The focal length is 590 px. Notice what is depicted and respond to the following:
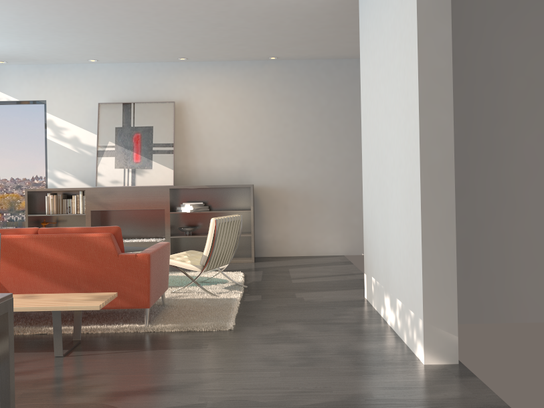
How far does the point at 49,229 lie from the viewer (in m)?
4.72

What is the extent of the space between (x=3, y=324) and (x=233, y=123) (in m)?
7.16

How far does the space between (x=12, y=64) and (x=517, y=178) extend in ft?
25.8

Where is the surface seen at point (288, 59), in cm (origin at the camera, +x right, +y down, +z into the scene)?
(27, -231, 941)

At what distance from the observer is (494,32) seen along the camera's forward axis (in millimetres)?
4781

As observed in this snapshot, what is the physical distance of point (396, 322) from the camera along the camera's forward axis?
460 centimetres

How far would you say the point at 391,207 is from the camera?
465cm

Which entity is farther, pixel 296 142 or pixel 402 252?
pixel 296 142

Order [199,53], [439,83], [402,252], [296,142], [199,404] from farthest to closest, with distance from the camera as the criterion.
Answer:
[296,142] > [199,53] > [402,252] > [439,83] > [199,404]

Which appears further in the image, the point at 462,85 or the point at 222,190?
the point at 222,190

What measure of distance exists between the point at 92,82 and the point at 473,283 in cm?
692

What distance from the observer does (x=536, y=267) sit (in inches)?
191

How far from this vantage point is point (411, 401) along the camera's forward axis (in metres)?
3.18

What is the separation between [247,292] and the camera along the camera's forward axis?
6424 mm

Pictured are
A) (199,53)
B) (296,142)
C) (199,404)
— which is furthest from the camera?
(296,142)

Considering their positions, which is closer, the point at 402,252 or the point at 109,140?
the point at 402,252

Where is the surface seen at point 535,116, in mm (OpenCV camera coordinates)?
(2140, -710, 4810)

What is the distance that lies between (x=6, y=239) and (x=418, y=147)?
3188 millimetres

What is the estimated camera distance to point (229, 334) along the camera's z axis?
184 inches

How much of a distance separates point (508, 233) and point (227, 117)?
5552 mm

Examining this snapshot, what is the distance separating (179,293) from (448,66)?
368cm

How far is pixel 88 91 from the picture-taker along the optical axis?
30.9 feet

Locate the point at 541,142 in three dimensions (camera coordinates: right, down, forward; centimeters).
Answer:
(219, -50, 482)
